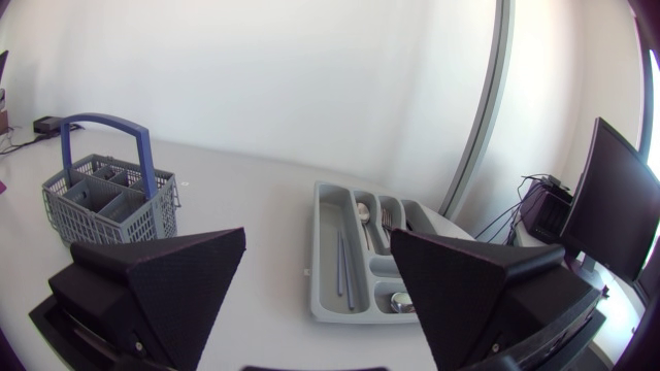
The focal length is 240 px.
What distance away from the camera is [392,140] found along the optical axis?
32.38 inches

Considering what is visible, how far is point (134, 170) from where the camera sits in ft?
0.992

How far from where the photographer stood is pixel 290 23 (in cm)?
63.3

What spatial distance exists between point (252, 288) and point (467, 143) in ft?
2.291

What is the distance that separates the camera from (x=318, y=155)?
2.684 feet

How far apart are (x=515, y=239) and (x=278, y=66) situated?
1.231 meters

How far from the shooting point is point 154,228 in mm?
255

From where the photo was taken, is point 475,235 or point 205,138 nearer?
point 205,138

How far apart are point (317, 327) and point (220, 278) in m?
0.257

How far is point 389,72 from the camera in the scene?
2.368 feet

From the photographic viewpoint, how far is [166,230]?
29.6 centimetres

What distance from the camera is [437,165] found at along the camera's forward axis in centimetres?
88.0

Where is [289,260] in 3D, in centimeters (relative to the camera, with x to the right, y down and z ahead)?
(-5.3, 14.8, 37.9)

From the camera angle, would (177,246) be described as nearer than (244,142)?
Yes

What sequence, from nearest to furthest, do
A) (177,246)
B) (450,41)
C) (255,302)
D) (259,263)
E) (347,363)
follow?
1. (177,246)
2. (347,363)
3. (255,302)
4. (259,263)
5. (450,41)

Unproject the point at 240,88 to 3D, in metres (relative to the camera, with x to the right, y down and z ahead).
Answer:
(-0.261, -0.281, 0.702)

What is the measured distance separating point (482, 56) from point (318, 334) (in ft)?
3.457

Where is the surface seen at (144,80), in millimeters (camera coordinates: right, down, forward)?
(-649, -344, 636)

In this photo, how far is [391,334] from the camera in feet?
0.880

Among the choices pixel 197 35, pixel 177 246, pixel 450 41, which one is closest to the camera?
pixel 177 246

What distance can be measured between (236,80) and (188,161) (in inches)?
11.85

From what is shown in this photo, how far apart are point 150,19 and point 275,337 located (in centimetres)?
100.7

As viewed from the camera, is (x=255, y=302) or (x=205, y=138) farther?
(x=205, y=138)
